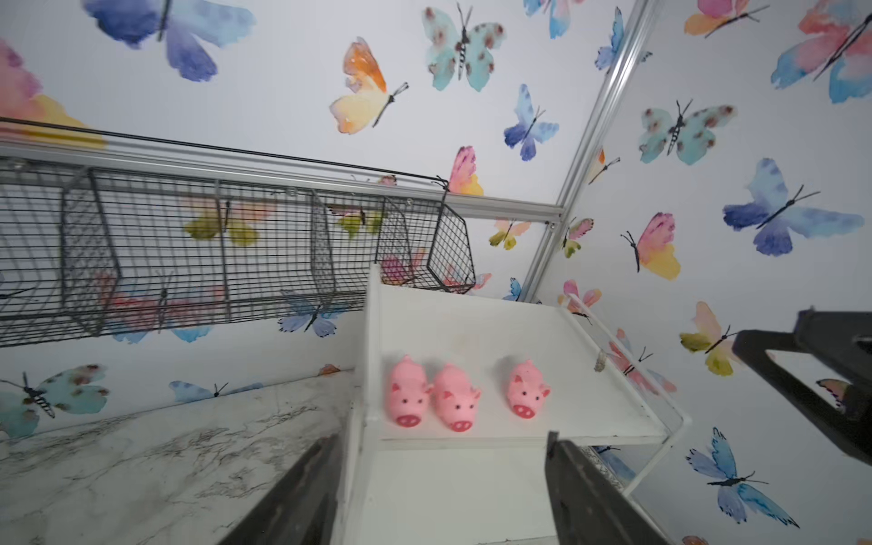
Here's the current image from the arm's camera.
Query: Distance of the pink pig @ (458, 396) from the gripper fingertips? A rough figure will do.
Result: I'd put it at 0.14 m.
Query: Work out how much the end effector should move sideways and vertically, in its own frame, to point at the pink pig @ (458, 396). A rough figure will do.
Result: You'd move 0.01 m to the right and 0.09 m down.
